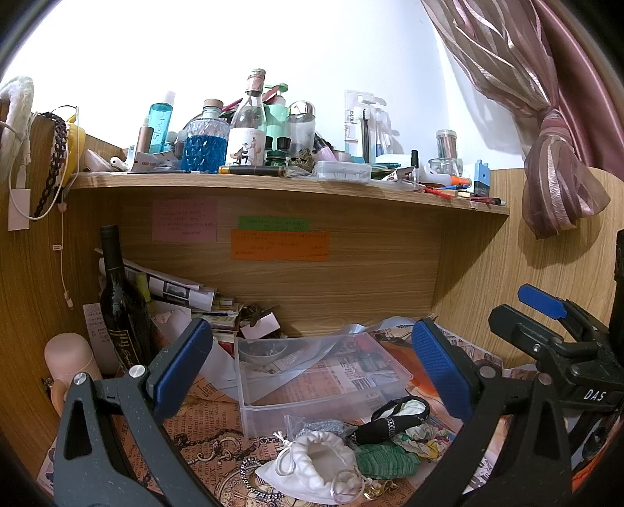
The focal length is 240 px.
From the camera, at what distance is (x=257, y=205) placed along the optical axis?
0.469 meters

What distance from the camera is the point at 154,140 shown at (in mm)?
294

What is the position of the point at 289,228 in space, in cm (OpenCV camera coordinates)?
(-4.6, -4.8, 49.3)

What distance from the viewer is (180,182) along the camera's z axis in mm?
233

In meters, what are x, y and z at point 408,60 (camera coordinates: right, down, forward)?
(0.280, -0.559, 0.491)

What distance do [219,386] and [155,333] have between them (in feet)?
0.470

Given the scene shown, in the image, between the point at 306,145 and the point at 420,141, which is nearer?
the point at 306,145

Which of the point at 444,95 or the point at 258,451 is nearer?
the point at 258,451

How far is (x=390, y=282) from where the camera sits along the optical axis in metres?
0.572

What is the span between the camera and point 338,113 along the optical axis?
0.484 metres

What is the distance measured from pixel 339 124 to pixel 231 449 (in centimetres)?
63.6

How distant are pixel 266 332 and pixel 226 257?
17.3 cm

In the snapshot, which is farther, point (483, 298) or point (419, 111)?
point (419, 111)

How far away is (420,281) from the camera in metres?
0.592

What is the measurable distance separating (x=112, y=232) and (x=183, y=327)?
18.6 cm

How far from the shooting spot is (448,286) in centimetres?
54.7

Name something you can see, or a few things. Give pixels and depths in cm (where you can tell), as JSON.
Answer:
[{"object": "dark wine bottle", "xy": [119, 304], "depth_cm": 22.9}, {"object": "cluttered wooden shelf", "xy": [273, 187], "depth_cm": 26.0}, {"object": "clear plastic bin", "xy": [323, 374]}, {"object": "white drawstring pouch", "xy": [317, 464]}]

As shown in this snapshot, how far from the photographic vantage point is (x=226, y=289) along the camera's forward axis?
0.483 m
